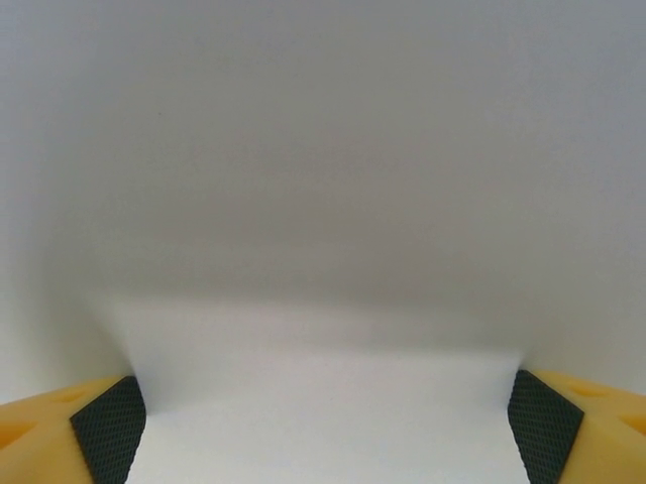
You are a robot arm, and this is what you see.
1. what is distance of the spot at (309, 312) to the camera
7.6 centimetres
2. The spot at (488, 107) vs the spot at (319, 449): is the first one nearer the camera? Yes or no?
Yes
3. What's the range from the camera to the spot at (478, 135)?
6.2 centimetres
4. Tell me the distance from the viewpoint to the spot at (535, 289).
7.4 centimetres
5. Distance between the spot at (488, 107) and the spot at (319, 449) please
8.1 centimetres
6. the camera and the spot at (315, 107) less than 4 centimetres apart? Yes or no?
No
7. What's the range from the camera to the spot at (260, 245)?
7.0 centimetres
